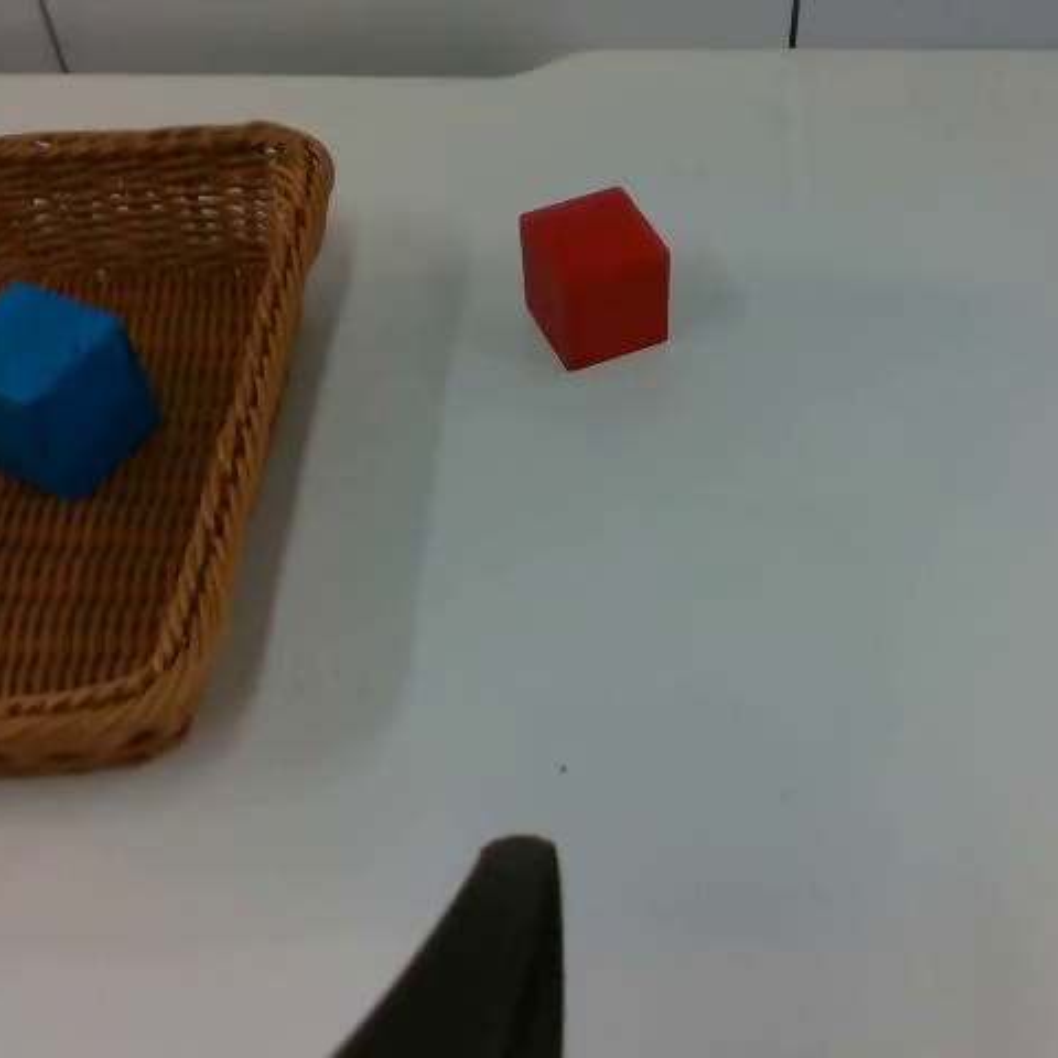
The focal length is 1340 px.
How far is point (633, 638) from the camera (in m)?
0.477
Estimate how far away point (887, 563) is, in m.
0.498
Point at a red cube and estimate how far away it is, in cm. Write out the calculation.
Pixel: (594, 254)
Edge pixels: (573, 198), (621, 354)
Apparent span = √((621 - 573)² + (354 - 198)²) = 163 px
Actual span ≈ 6.7 cm
Depth = focal length × actual span / apparent span = 1340 × 6.7 / 163 = 55.1 cm
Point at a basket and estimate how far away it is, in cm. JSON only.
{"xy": [71, 618], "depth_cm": 46.9}
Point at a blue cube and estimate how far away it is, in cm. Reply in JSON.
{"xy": [40, 384], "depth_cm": 46.5}
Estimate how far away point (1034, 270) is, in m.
0.606
